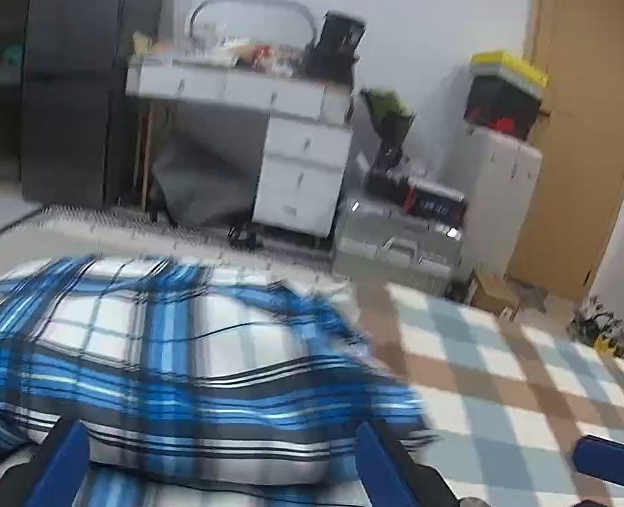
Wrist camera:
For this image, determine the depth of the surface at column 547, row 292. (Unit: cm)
208
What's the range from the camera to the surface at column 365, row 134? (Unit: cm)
179
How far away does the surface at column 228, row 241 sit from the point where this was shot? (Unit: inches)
64
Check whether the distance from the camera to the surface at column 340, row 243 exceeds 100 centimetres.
Yep.
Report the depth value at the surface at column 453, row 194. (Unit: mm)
1386
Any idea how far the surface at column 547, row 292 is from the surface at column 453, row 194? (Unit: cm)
113
